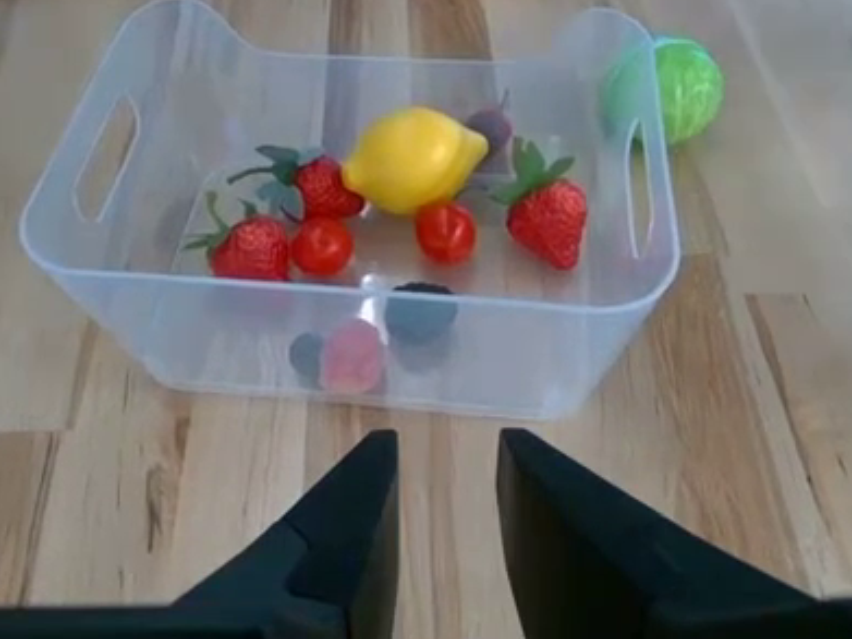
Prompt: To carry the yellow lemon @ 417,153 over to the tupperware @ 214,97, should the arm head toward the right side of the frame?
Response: No

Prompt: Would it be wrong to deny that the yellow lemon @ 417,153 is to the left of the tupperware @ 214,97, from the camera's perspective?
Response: No

